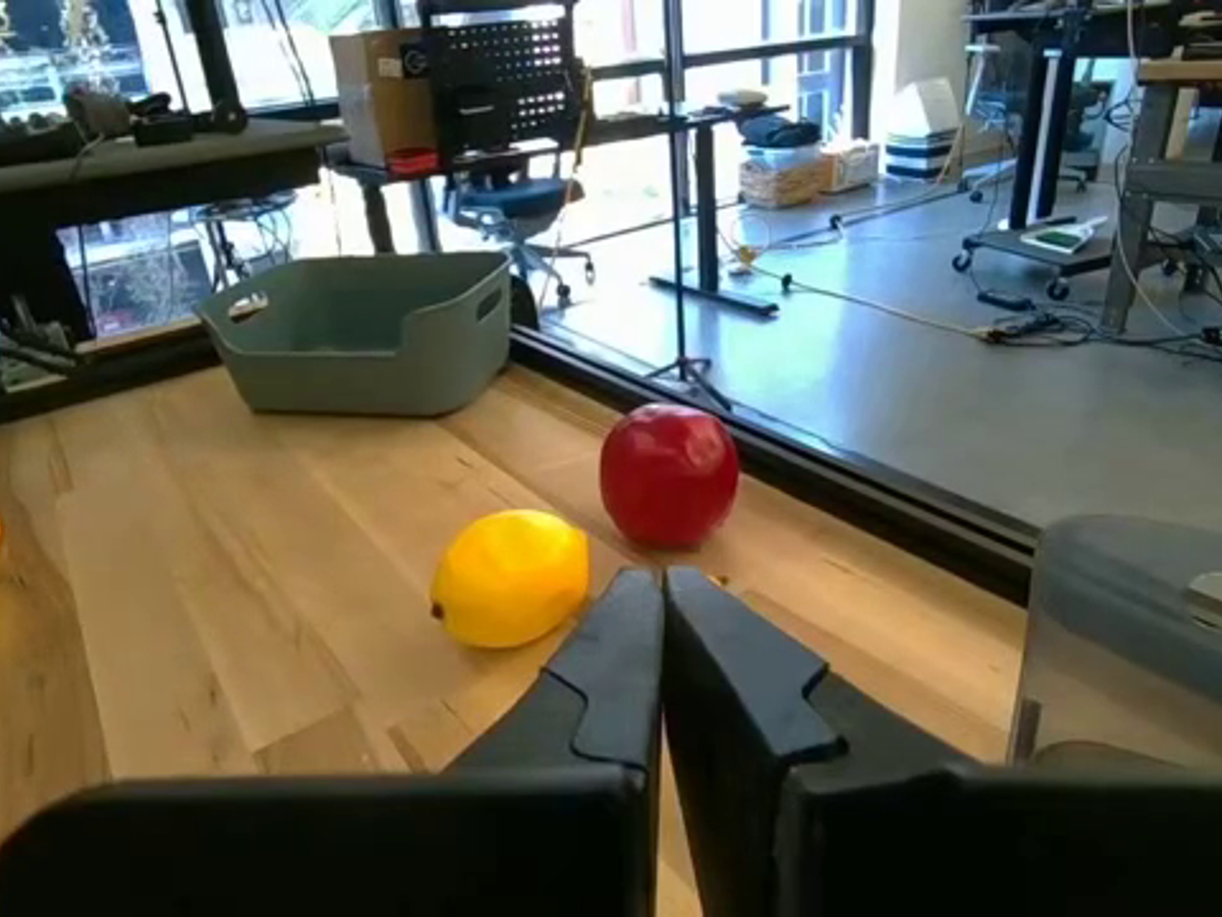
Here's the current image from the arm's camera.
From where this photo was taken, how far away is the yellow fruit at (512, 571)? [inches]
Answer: 12.5 in.
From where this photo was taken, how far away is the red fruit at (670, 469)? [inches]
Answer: 14.5 in.
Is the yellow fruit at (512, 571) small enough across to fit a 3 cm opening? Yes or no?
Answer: No.
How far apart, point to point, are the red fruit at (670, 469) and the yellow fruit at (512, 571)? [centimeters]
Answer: 9.1 cm.
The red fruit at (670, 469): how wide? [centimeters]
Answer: 6.2 cm.
